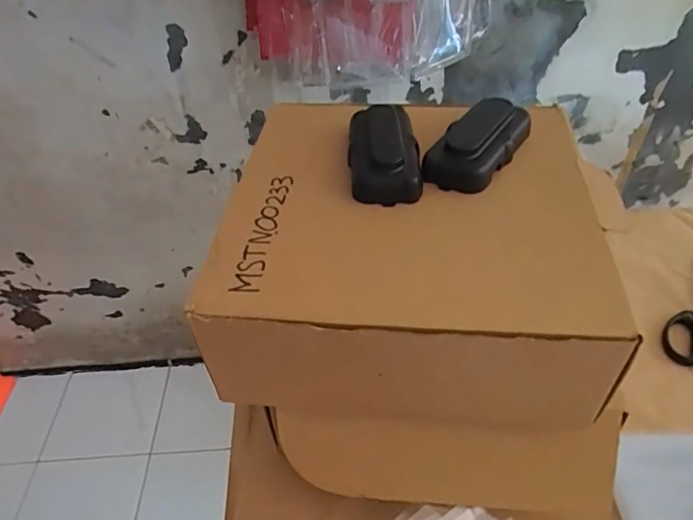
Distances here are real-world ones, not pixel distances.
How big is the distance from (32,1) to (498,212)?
893mm

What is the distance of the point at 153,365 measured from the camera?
62.20 inches

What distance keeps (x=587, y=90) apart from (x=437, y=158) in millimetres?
842

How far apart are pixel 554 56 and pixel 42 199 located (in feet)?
3.72

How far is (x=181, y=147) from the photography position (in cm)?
111.2

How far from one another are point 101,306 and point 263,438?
1.12 m

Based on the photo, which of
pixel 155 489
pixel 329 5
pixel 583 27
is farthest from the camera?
pixel 155 489

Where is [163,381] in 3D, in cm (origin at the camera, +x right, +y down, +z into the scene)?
(-54.3, 36.2, 155.6)

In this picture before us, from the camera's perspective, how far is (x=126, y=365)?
1562 millimetres

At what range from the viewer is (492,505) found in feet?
1.25

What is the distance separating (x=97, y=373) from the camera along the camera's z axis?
5.129 ft

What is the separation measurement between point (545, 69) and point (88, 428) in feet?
4.79

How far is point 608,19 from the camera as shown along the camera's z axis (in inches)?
38.09

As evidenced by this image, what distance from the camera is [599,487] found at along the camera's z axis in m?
0.37

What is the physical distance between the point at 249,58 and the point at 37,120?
0.44m

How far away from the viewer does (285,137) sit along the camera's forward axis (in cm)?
42.6

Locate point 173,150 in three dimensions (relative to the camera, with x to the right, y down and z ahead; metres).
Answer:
(-0.370, -0.233, 1.120)

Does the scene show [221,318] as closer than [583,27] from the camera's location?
Yes

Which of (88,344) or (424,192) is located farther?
(88,344)

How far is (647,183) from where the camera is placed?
1.24m

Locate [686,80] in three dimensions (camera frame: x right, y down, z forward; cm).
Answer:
(68.7, -36.3, 105.9)

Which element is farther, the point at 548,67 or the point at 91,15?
the point at 548,67

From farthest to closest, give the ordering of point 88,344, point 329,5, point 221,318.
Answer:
point 88,344 > point 329,5 > point 221,318
